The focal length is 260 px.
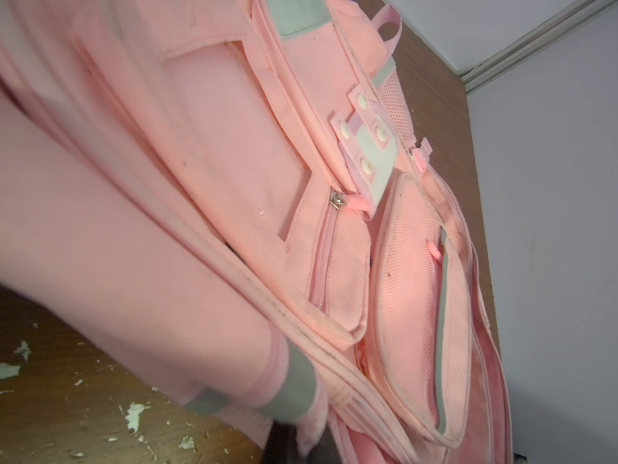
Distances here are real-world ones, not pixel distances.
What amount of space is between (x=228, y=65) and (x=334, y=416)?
15.9 centimetres

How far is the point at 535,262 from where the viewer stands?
1.658 feet

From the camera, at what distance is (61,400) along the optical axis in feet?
0.446

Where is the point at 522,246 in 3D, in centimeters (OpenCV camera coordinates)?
(41.1, 2.7, 52.3)

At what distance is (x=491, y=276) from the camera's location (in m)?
0.546

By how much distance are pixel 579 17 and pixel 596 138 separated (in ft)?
0.724

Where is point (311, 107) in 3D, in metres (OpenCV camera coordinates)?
(0.001, -0.076, 0.171)

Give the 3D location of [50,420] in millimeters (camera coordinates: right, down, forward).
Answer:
(-141, 96, 132)

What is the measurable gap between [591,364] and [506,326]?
112mm

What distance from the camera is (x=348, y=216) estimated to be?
0.185 m

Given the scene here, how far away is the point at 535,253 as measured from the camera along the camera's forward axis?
20.00 inches

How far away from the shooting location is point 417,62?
20.53 inches

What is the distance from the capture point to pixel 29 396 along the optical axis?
0.129 metres

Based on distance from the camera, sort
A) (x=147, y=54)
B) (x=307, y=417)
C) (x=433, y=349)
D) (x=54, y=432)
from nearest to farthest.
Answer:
(x=307, y=417) → (x=147, y=54) → (x=54, y=432) → (x=433, y=349)

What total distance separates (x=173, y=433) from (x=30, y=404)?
3.12 inches

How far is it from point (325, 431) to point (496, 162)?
2.195ft

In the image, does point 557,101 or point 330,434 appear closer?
point 330,434

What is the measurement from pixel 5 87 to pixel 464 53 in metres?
0.743

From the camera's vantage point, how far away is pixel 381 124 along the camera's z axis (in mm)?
243

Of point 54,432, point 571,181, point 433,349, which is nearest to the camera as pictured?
point 54,432

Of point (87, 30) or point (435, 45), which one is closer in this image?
point (87, 30)

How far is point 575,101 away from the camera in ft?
1.680

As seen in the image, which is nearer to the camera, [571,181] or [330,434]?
[330,434]
